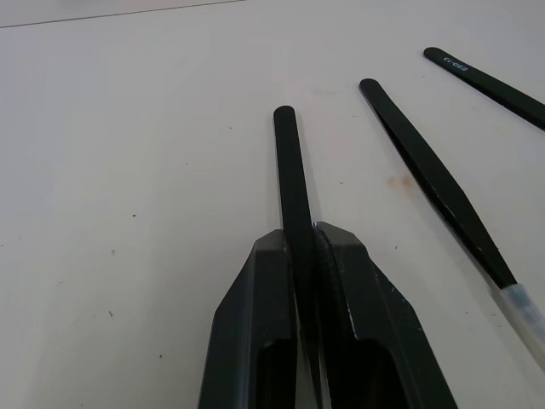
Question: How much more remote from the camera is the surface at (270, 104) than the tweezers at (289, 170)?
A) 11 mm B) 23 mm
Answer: B

